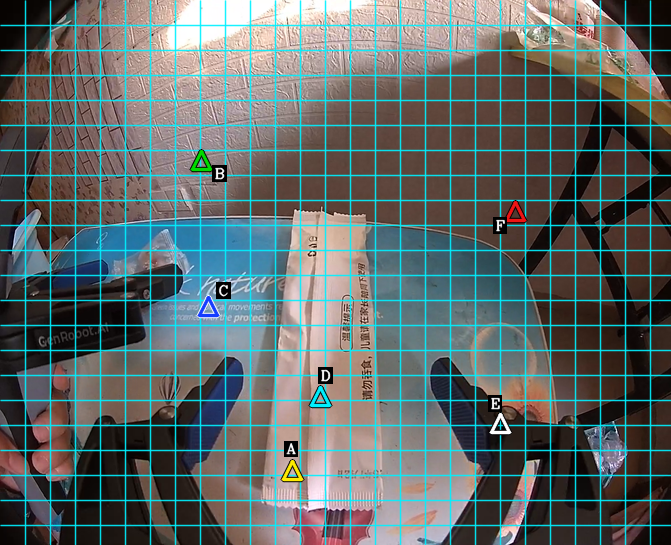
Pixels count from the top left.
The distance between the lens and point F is 49.0 cm.
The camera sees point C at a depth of 15.1 cm.
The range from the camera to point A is 8.9 cm.
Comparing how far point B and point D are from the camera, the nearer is point D.
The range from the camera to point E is 6.2 cm.
